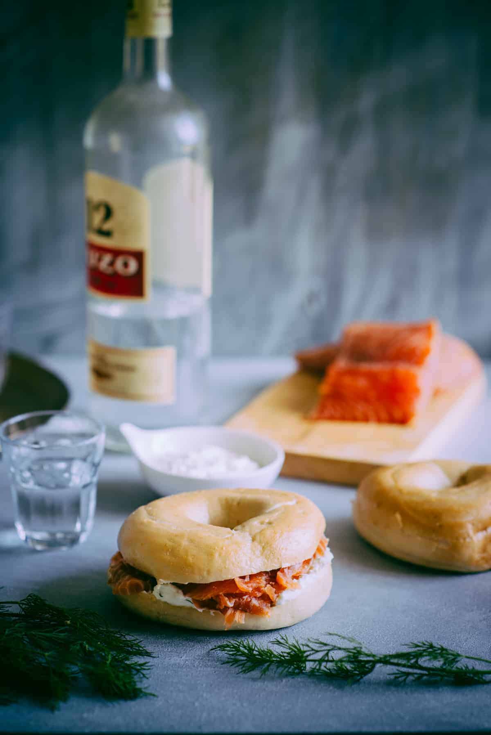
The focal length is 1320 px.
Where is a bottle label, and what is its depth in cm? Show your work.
Location: (181, 224)
Opposite edges: (175, 160), (185, 287)
Size in pixels = √((185 - 175)² + (287 - 160)²) = 127 px
Physical size ≈ 8.1 cm
Depth = focal length · physical size / size in pixels = 1320 · 8.1 / 127 = 84.2 cm
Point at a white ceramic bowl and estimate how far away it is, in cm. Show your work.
Location: (197, 441)
Opposite edges: (131, 448), (282, 462)
Size in pixels = √((282 - 131)² + (462 - 448)²) = 152 px
Physical size ≈ 8.8 cm
Depth = focal length · physical size / size in pixels = 1320 · 8.8 / 152 = 76.4 cm
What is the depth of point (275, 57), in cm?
98.0
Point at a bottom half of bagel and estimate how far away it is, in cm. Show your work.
Location: (229, 595)
Opposite edges: (118, 597), (328, 593)
Size in pixels = √((328 - 118)² + (597 - 593)²) = 210 px
Physical size ≈ 9.9 cm
Depth = focal length · physical size / size in pixels = 1320 · 9.9 / 210 = 62.2 cm
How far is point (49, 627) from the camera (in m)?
0.610
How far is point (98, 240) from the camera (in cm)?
82.1
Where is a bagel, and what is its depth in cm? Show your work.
Location: (224, 559)
Opposite edges: (109, 563), (330, 557)
Size in pixels = √((330 - 109)² + (563 - 557)²) = 221 px
Physical size ≈ 10.5 cm
Depth = focal length · physical size / size in pixels = 1320 · 10.5 / 221 = 62.7 cm
